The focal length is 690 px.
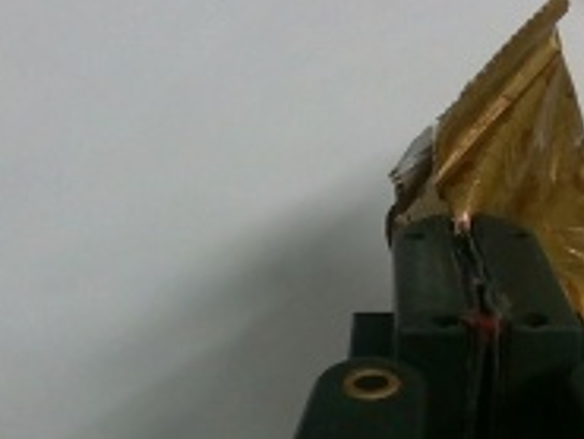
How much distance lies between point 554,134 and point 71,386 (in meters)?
0.122

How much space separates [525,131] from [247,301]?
84mm

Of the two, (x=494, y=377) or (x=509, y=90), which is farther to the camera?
(x=509, y=90)

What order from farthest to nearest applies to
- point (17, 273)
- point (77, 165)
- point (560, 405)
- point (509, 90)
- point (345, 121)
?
point (345, 121), point (77, 165), point (17, 273), point (509, 90), point (560, 405)

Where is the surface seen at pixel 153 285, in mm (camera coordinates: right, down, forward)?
(-34, 17, 180)

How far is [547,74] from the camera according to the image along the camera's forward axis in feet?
0.429

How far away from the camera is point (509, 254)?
3.68 inches

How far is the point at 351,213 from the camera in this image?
19.9 centimetres

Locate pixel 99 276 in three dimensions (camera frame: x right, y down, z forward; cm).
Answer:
(-4.7, 1.4, 18.0)

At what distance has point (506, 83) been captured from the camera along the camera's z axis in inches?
5.01

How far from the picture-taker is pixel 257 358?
17.1 cm

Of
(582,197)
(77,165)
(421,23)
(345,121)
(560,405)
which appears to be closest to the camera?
(560,405)

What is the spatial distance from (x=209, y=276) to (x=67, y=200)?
0.044 m

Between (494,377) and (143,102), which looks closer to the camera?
(494,377)

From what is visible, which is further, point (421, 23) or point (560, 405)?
point (421, 23)

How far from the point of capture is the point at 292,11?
24.8cm

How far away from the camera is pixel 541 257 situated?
0.092 meters

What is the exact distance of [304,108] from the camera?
0.221m

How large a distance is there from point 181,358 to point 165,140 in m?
0.069

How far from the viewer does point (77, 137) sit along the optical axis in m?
0.205

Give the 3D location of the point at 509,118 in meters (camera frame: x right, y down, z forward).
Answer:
(0.042, -0.020, 0.128)

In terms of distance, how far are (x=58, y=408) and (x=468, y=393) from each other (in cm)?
11.2
